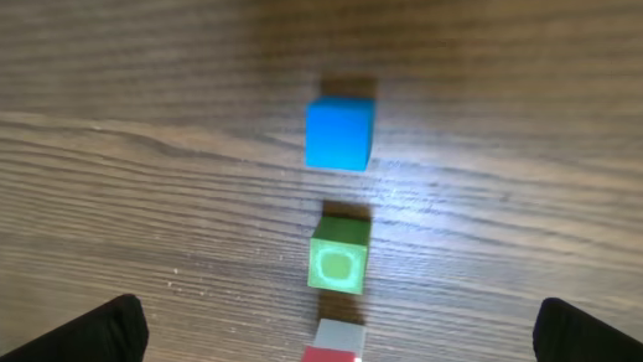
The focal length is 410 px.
how much farther the point at column 62, row 279 is than the point at column 200, row 61 ... 59 mm
estimated depth of the point at column 587, row 48 ... 165 mm
viewer distance to the point at column 320, row 274 ... 191 mm
the point at column 257, row 155 distance to camera ... 209 mm
the point at column 185, row 360 or the point at column 195, row 129 in front ... The point at column 195, row 129
the point at column 320, row 274 distance from the point at column 257, row 155 ... 68 mm
